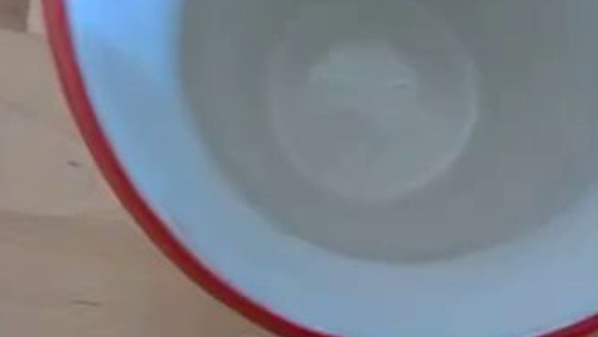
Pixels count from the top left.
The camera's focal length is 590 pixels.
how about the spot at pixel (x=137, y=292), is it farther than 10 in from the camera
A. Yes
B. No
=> B.
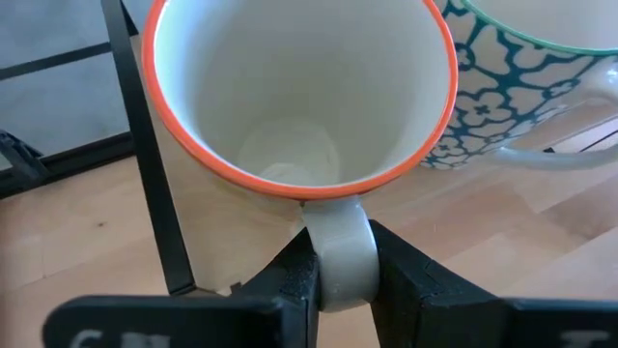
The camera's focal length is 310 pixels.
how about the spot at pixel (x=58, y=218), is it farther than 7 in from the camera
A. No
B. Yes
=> B.
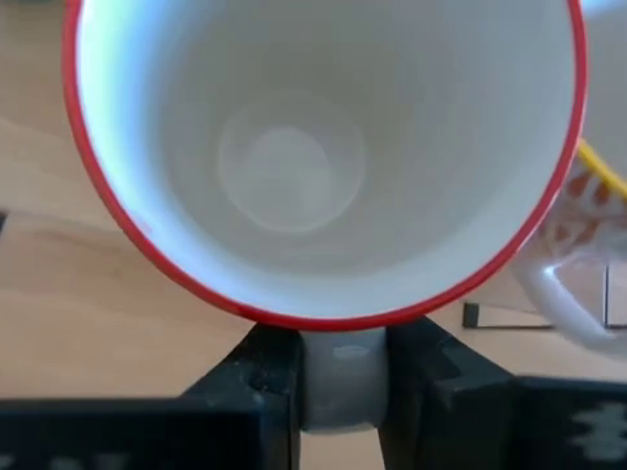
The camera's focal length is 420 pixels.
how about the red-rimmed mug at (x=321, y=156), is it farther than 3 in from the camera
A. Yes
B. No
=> A.
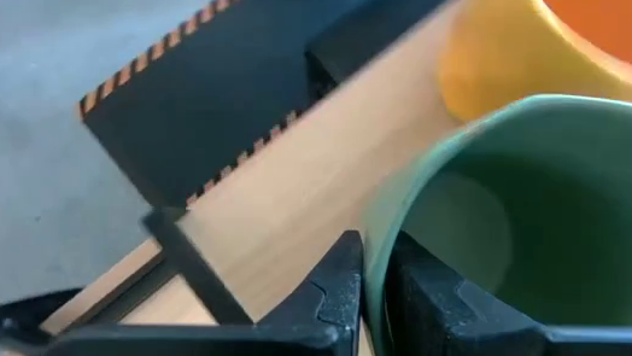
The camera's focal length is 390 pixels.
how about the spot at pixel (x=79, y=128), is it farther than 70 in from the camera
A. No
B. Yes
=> A.
